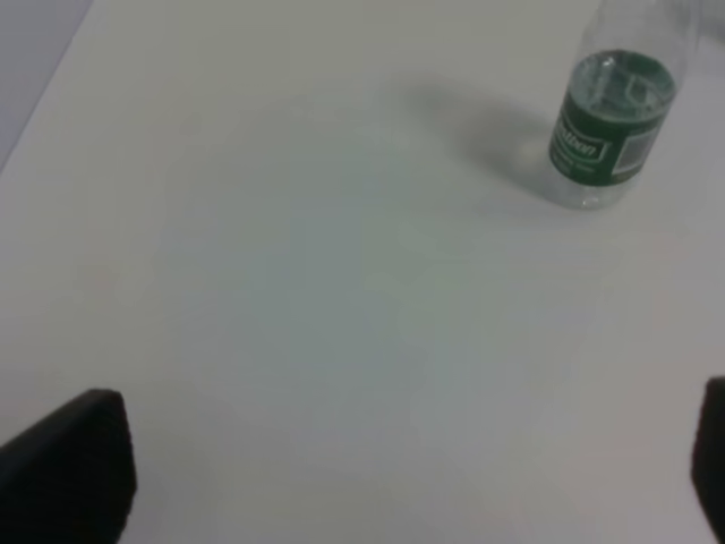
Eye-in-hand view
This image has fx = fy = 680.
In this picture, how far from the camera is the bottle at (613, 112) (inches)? 15.2 in, roughly.
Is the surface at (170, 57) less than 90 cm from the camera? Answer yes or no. yes
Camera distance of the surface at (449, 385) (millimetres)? Maybe 387 mm.
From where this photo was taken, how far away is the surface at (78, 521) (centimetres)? Roughly 10.6 cm.
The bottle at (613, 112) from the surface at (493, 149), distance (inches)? It comes to 4.7 in.
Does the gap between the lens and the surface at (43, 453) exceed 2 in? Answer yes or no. yes
